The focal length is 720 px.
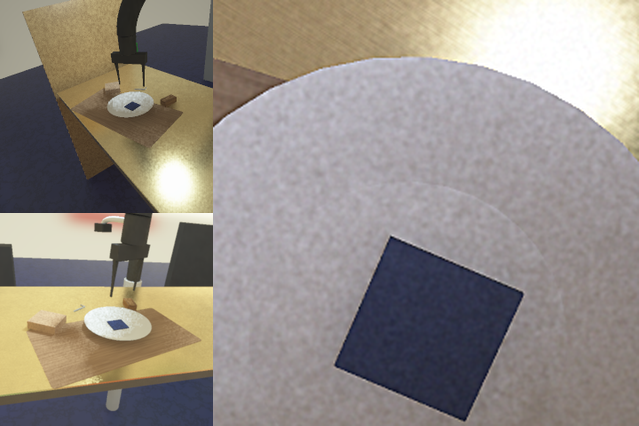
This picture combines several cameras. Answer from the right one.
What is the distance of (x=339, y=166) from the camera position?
0.866 feet

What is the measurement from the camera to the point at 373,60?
243mm

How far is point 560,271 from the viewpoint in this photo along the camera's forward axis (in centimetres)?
27.7

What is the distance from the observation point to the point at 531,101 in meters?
0.25

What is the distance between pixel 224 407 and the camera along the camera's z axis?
0.28 metres

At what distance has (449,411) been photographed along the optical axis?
11.12 inches

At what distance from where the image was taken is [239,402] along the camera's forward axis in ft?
0.92

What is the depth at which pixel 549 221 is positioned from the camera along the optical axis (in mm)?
271

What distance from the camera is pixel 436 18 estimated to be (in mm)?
264
